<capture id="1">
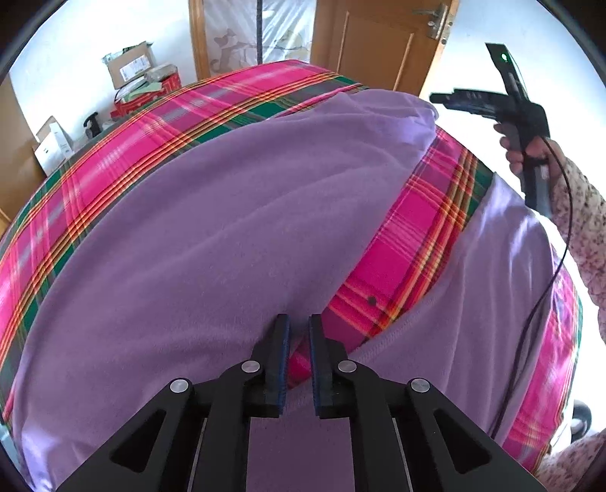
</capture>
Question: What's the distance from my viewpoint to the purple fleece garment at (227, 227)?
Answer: 14.7 centimeters

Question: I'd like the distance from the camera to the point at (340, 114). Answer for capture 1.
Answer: 21.6 centimeters

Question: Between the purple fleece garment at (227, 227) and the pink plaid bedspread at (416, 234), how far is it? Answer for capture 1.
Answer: 14.2 centimeters

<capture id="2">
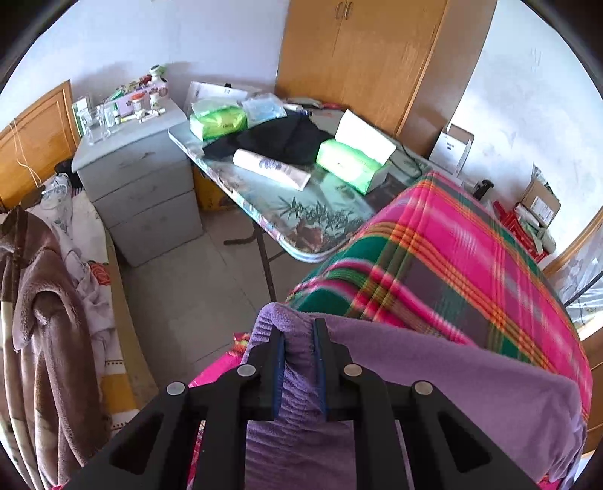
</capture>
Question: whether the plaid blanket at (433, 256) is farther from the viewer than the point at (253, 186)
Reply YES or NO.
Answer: NO

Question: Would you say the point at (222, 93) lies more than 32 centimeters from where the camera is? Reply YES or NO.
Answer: YES

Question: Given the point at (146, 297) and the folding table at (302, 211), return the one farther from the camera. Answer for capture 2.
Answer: the point at (146, 297)

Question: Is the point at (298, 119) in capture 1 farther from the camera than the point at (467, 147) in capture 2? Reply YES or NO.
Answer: NO

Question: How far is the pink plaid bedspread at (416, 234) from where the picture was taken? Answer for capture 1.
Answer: 16.9 centimeters

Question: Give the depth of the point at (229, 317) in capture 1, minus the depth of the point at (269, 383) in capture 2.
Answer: 5.3 centimeters

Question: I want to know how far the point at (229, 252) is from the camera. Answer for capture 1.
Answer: 13.7 centimeters

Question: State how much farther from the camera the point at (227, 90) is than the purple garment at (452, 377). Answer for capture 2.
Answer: 59.4 centimeters

